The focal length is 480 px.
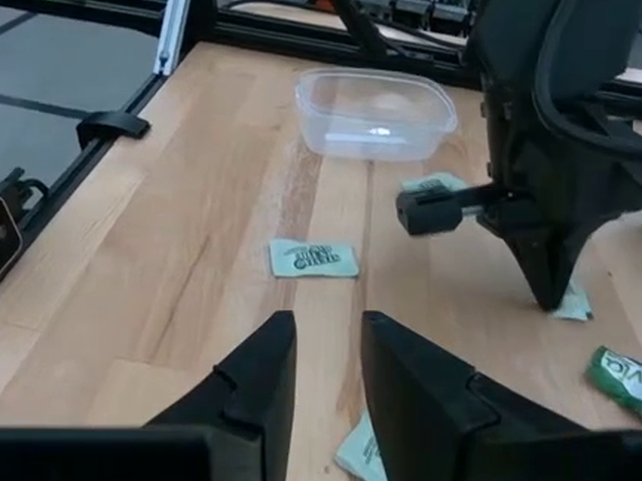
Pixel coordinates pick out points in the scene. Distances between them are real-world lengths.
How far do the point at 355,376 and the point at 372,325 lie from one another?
0.193m

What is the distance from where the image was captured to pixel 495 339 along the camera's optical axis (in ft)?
1.057

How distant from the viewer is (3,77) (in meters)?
1.948

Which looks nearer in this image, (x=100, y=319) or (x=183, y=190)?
(x=100, y=319)

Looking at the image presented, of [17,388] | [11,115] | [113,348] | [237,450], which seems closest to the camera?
[237,450]

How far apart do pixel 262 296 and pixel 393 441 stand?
23.3 centimetres

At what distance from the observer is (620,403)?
30.1cm

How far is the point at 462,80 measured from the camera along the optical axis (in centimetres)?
60.4

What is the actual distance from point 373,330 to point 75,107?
212.5cm

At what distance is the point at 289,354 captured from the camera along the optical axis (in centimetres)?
8.3

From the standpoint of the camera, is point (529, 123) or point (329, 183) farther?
point (329, 183)

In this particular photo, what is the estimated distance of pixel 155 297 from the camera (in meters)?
0.296

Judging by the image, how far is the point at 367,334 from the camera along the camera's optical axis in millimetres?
100

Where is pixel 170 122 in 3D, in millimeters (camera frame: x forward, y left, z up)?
(447, 144, 112)

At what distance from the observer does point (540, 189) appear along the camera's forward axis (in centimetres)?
29.5

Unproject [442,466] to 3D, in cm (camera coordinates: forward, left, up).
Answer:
(6.6, -1.6, -3.1)

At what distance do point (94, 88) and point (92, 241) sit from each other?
199.0cm

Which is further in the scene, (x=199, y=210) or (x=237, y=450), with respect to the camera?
(x=199, y=210)

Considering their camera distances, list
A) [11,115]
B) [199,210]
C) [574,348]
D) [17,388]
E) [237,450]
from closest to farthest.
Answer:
[237,450]
[17,388]
[574,348]
[199,210]
[11,115]

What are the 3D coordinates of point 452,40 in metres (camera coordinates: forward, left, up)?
(0.674, -0.177, 0.272)

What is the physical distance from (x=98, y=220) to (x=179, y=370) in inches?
5.51

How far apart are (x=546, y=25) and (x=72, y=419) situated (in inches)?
11.45

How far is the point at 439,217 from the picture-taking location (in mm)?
315
